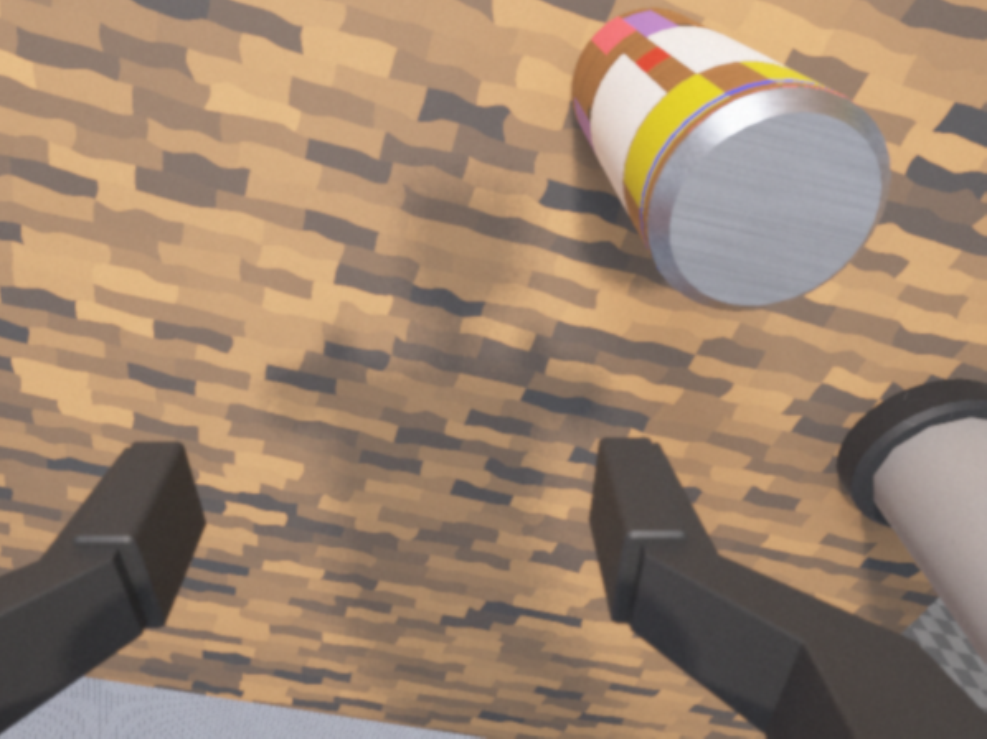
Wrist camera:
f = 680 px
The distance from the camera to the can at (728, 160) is 6 inches.
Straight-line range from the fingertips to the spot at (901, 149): 11 inches.
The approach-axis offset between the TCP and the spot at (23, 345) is 8 inches.
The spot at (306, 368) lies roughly 9 inches from the fingertips.
